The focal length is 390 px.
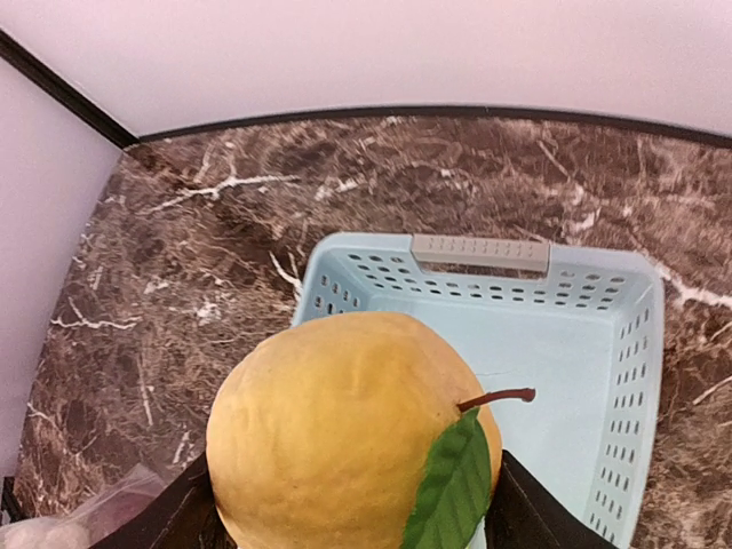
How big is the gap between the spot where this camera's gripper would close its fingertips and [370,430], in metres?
0.04

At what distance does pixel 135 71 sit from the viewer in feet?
1.51

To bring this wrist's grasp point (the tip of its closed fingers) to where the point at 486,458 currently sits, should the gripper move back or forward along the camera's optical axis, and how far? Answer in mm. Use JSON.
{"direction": "back", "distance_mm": 25}

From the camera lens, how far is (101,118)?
0.59 meters

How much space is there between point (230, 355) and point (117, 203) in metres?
0.40

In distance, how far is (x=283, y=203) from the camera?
39.7 centimetres

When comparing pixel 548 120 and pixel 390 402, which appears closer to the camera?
pixel 390 402

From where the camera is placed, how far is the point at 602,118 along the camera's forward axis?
0.29m

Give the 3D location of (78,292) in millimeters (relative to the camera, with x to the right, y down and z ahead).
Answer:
(-445, 27, 521)

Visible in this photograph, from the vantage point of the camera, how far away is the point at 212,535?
0.06 metres

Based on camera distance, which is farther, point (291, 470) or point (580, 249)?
point (580, 249)

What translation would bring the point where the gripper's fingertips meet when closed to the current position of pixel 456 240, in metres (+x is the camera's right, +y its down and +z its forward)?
(0.057, -0.071, 0.122)

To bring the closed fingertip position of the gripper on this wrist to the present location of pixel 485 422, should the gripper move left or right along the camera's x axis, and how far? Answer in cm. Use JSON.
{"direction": "right", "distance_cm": 2.8}

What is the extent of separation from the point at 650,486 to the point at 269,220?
0.41 m

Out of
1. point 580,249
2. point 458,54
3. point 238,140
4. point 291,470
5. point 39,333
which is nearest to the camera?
point 291,470

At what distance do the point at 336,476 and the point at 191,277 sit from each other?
1.303 feet

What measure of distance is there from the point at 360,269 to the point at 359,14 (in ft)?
0.77

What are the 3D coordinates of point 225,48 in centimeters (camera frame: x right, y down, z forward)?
(-15.1, -26.4, 38.7)

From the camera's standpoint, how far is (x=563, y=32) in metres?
0.24

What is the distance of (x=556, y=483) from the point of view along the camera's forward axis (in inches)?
8.28

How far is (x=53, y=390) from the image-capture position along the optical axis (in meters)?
0.47

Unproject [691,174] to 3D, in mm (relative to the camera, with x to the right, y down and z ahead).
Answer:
(285, -86, 240)

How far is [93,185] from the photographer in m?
0.62

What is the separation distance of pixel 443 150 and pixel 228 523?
339mm

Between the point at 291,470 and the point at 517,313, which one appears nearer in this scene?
the point at 291,470

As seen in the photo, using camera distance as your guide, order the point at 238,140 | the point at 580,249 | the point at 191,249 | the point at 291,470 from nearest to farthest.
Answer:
the point at 291,470 → the point at 580,249 → the point at 191,249 → the point at 238,140

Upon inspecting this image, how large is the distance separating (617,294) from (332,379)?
0.668 feet
